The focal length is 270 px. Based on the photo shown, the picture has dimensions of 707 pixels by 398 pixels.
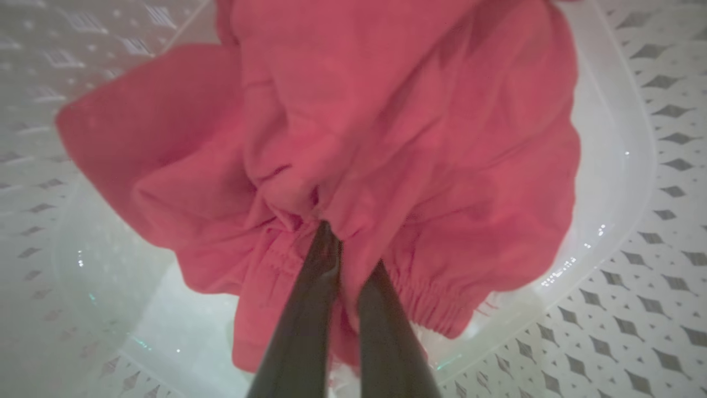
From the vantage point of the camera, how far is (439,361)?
0.143 metres

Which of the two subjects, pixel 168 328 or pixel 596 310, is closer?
pixel 596 310

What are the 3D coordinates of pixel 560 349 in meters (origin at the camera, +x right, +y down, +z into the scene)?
(0.094, 0.071, 0.116)

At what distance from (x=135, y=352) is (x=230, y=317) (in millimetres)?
56

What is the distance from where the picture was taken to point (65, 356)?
0.117 m

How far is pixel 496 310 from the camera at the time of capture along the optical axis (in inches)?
5.25

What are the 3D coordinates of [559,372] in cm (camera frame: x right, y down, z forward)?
(9.1, 7.9, 11.2)

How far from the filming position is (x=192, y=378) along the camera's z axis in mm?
145

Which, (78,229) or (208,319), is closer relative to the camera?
(78,229)

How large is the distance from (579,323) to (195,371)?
194 millimetres

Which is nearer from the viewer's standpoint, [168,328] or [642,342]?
[642,342]

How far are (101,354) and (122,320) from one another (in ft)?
0.062

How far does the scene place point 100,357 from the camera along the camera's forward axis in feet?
0.418

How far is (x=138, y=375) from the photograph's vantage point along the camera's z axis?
136 millimetres

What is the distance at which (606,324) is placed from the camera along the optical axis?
0.108 m

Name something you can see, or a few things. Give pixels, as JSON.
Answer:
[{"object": "red clothing", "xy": [397, 133]}]

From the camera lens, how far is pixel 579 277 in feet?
0.397
